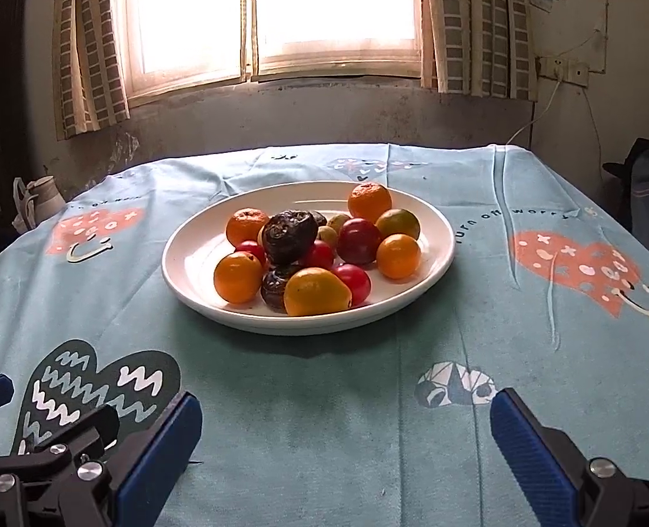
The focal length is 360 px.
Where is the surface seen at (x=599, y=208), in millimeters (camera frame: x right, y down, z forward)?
(401, -91, 418)

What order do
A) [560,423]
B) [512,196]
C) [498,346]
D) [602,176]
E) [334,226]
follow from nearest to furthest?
[560,423] → [498,346] → [334,226] → [512,196] → [602,176]

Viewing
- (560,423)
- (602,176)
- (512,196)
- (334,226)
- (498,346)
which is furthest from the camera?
(602,176)

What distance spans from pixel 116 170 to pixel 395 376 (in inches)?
49.91

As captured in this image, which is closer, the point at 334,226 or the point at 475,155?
the point at 334,226

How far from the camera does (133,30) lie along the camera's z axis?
41.23 inches

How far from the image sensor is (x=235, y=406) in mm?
195

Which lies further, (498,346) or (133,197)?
(133,197)

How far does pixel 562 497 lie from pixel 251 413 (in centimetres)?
16.9

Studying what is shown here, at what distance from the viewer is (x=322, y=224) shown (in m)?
0.349

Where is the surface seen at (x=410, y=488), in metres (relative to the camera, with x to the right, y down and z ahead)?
(0.039, 0.104, 0.141)

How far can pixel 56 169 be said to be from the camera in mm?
1228

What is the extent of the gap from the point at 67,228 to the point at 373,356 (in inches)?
18.63

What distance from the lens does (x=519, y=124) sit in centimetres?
98.0

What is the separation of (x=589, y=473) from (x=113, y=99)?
137.2 cm

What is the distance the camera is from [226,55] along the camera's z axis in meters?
1.017

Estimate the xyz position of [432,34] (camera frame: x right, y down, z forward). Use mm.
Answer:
(276, -628, 807)

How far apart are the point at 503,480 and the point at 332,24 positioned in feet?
3.878

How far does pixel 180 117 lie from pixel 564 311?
1.250 metres

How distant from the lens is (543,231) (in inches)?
12.88

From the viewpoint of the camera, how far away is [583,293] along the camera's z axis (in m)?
0.233

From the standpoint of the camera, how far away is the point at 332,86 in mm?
1035

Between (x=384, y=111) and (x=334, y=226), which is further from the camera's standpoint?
(x=384, y=111)
